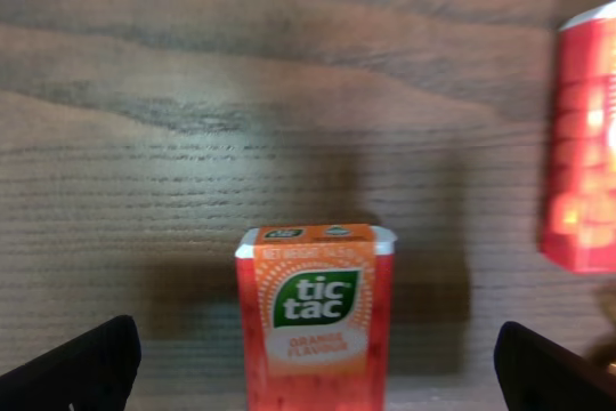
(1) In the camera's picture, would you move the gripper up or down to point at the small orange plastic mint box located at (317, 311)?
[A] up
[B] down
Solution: [A]
